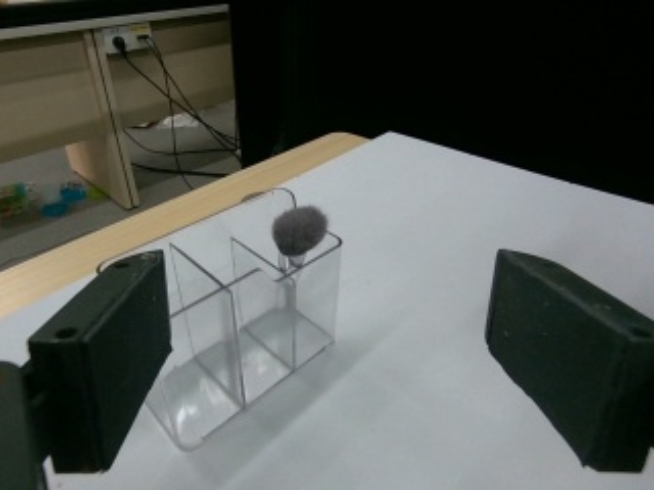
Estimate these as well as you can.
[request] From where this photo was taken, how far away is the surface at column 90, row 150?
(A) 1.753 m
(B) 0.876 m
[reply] (A) 1.753 m
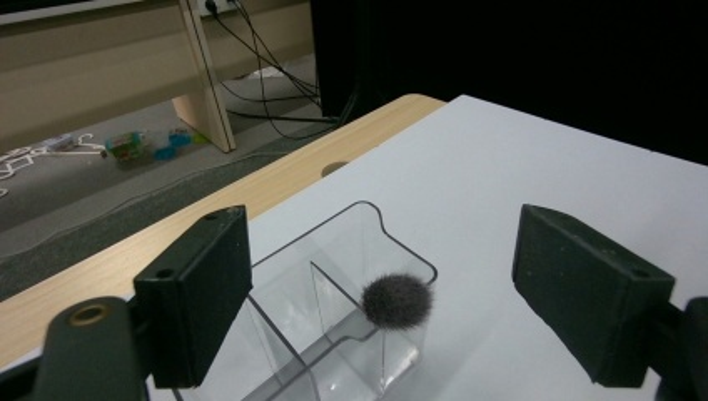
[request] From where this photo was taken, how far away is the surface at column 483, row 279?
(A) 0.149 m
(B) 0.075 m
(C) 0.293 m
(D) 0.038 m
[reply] (C) 0.293 m
